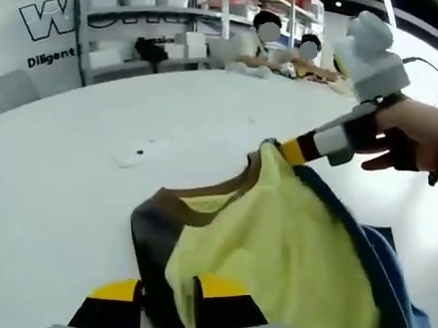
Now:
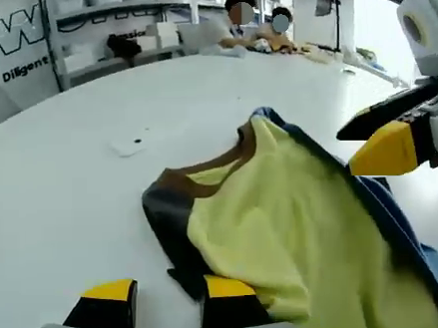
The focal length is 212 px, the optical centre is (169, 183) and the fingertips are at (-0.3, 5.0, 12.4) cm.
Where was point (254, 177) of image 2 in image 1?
[248, 213]
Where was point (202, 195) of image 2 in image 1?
[192, 223]
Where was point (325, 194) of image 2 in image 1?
[321, 241]
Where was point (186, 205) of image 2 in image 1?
[171, 234]
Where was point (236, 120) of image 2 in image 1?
[248, 144]
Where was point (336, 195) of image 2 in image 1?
[333, 244]
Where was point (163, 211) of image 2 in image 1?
[146, 236]
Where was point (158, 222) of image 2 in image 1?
[139, 247]
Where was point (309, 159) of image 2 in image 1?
[312, 200]
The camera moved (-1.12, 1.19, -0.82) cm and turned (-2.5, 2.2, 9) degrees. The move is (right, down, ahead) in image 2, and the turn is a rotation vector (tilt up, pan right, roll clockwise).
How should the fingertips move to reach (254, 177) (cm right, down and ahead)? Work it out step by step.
In image 1: (248, 213)
Lens distortion: too large to triangulate
Depth ≈ 15.7 cm
Right of the camera ≈ 6.7 cm
Down from the camera ≈ -0.4 cm
From the fingertips = (right, down, depth) - fingertips = (6.7, -0.4, 15.7) - (-0.3, 5.0, 12.4) = (7.0, -5.4, 3.3) cm
If I closed now, would that point be between the fingertips? no
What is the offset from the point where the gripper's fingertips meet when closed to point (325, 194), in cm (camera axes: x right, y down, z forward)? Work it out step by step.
In image 1: (321, 241)
Lens distortion: too large to triangulate
Depth ≈ 14.4 cm
Right of the camera ≈ 13.3 cm
Down from the camera ≈ 1.0 cm
From the fingertips = (right, down, depth) - fingertips = (13.3, 1.0, 14.4) - (-0.3, 5.0, 12.4) = (13.6, -4.0, 2.0) cm
If I closed now, would that point be between the fingertips? no
